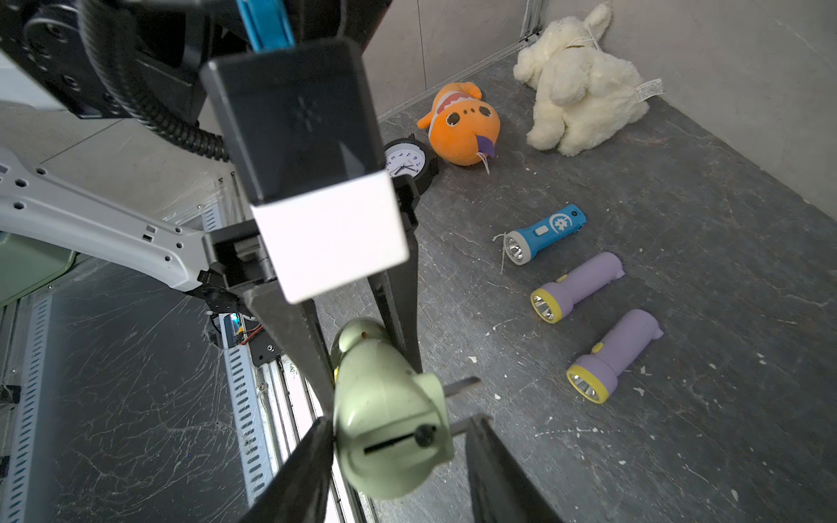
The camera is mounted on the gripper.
**Question:** I want to know how far the pale green flashlight located at x=389, y=408 is from the camera.
**Answer:** 3.8 in

**Question:** The gripper needs to line up with the pale green flashlight located at x=389, y=408; what side-to-side move does that take?
**Answer:** Left by 0.2 in

**Question:** Along the gripper frame's vertical axis, how far is the pale green flashlight located at x=389, y=408 from where the gripper points?
**Answer:** Up by 0.2 in

